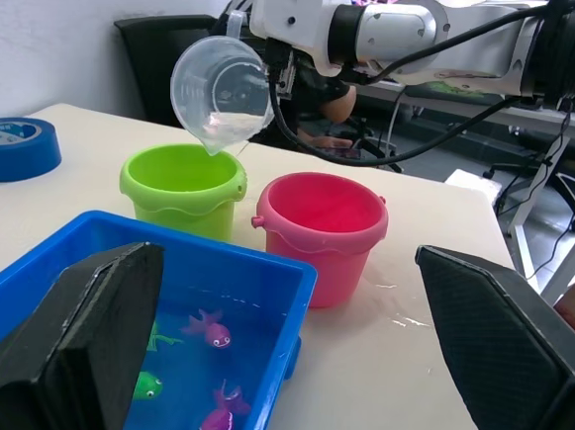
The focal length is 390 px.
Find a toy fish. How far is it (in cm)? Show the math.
Location: (216, 333)
Endpoints: (204, 338), (218, 310)
Size in pixels = sqrt((218 - 204)**2 + (338 - 310)**2) = 31 px
Physical size ~ 2.4 cm
Depth = focal length * physical size / size in pixels = 390 * 2.4 / 31 = 30.2 cm
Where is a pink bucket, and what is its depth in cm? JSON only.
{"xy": [324, 220], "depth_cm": 37.3}
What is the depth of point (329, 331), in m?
0.342
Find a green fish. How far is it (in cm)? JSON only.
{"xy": [147, 388], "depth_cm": 25.4}
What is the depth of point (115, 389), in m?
0.067
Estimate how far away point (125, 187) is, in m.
0.337
